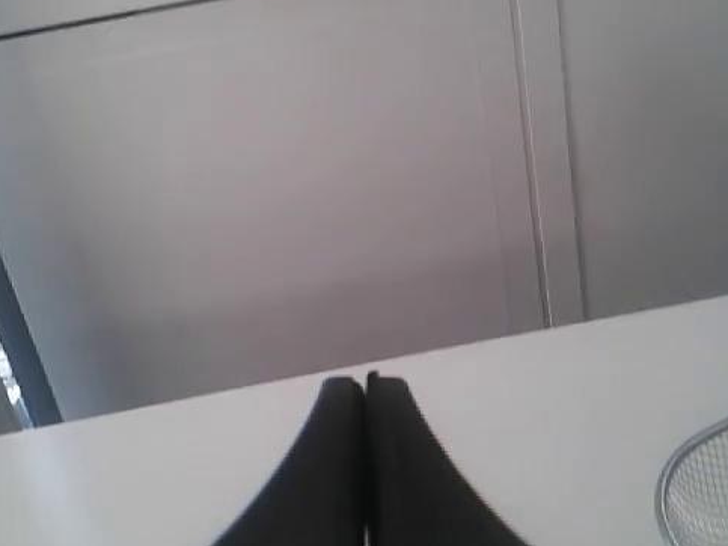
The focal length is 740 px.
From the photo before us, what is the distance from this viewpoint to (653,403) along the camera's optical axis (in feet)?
2.056

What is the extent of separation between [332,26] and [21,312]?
0.590 meters

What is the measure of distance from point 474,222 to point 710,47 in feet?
1.213

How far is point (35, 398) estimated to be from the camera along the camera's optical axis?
107.7cm

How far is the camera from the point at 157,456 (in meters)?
0.693

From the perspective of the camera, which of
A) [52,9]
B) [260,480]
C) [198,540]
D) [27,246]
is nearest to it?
[198,540]

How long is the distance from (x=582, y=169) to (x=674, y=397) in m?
0.445

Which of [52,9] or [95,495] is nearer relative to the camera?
[95,495]

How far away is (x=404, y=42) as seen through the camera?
92.6 cm

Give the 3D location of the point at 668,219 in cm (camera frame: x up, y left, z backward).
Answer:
(7.5, -42.0, -103.3)

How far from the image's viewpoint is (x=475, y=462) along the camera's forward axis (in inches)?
23.52

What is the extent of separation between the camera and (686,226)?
1.039 meters

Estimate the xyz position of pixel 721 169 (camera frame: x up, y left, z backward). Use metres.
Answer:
(0.140, -0.481, -1.007)

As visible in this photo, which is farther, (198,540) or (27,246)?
(27,246)

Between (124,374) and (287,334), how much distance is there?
0.816ft

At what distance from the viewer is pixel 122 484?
661 mm

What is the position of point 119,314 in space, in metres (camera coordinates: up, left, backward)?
(-0.059, 0.349, -1.064)

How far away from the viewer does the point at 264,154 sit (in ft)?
3.209

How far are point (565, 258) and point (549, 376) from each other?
0.396 metres

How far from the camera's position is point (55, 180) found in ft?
3.220

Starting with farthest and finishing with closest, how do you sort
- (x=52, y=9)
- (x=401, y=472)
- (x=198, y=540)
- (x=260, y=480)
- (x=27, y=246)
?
(x=27, y=246) > (x=52, y=9) > (x=260, y=480) > (x=198, y=540) > (x=401, y=472)

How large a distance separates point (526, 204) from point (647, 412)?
0.455 m

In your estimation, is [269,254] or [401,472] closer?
[401,472]
